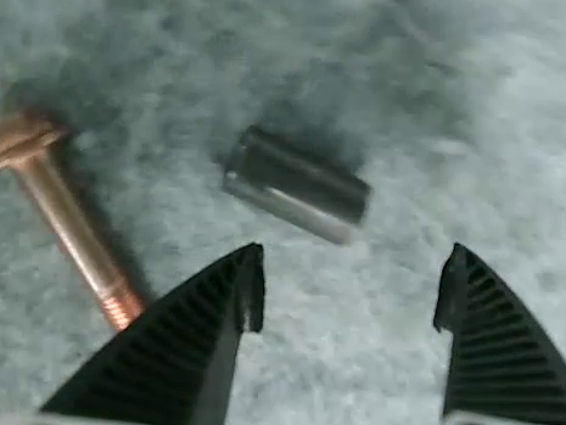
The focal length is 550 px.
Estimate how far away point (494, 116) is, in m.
0.155
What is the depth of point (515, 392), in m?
0.084
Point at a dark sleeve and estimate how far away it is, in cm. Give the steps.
Location: (297, 188)
Endpoints: (230, 154), (364, 216)
Apparent span = sqrt((364 - 230)^2 + (216 - 154)^2) = 148 px
Actual span: about 3.7 cm
Distance = focal length * actual span / apparent span = 550 * 3.7 / 148 = 13.8 cm
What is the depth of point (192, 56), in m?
0.137
